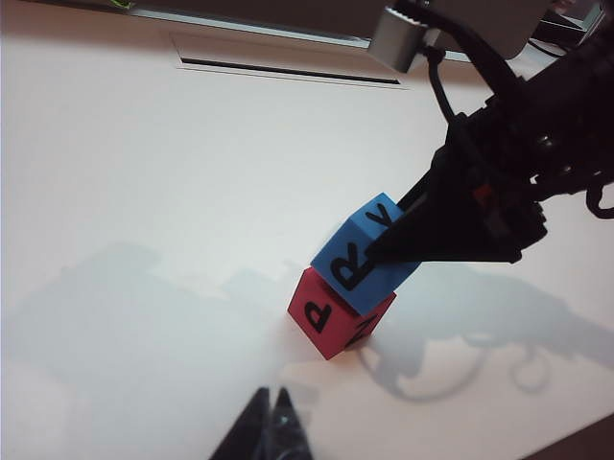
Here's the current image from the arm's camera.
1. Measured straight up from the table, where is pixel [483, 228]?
It's 16.7 cm up.
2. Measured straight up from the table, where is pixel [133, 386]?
Its height is 0.0 cm.
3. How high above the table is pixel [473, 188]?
Its height is 18.2 cm.
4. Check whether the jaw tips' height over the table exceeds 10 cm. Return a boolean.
true
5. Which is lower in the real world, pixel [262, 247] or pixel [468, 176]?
It's pixel [262, 247].
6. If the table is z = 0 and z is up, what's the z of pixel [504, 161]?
Its height is 18.9 cm.
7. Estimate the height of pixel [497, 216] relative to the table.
It's 17.8 cm up.
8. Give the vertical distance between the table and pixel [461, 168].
Its height is 18.4 cm.
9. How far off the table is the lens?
It's 28.0 cm up.
